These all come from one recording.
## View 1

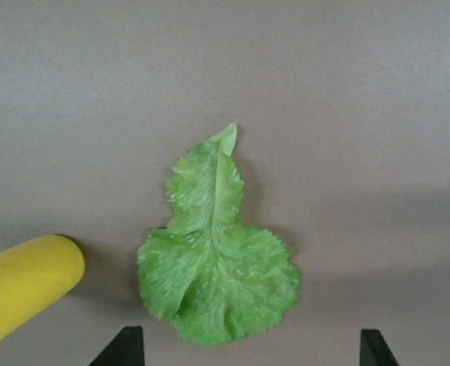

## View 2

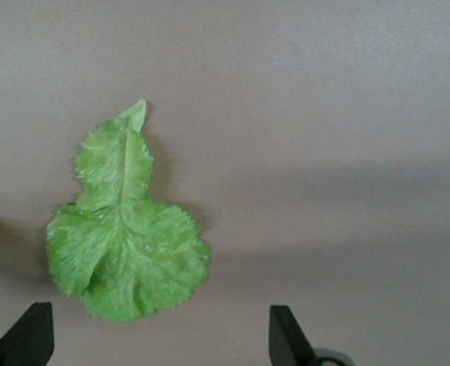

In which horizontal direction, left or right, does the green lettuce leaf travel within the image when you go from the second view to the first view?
right
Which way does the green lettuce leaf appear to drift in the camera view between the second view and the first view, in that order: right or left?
right
